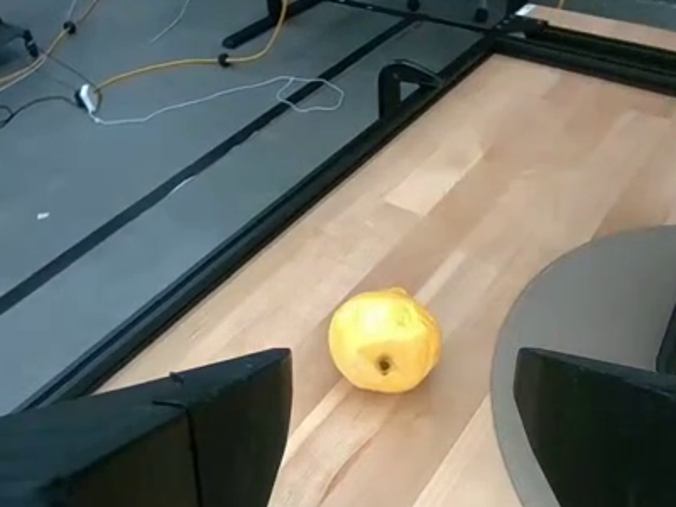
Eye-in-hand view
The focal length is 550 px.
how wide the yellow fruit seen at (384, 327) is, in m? 0.083
